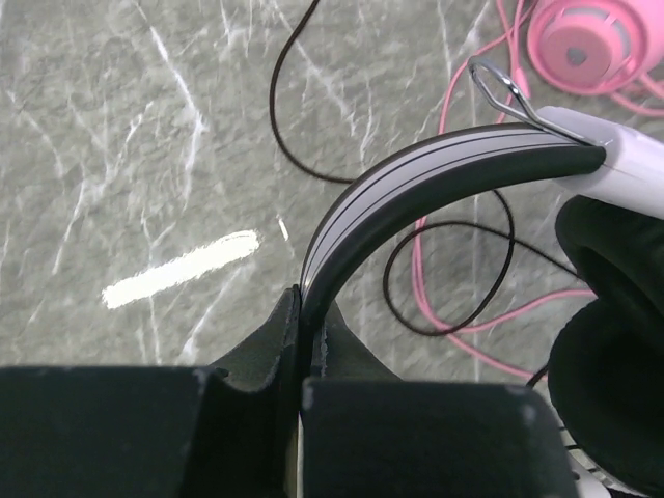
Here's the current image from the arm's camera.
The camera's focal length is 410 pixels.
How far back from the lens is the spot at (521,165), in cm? The spot at (521,165) sits about 9.7 cm away.
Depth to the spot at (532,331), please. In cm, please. 37.8 cm or so.
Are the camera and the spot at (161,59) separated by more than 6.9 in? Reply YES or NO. YES.
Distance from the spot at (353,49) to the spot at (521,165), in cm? Somewhere around 31.9 cm.
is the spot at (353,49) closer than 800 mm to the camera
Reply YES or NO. YES.
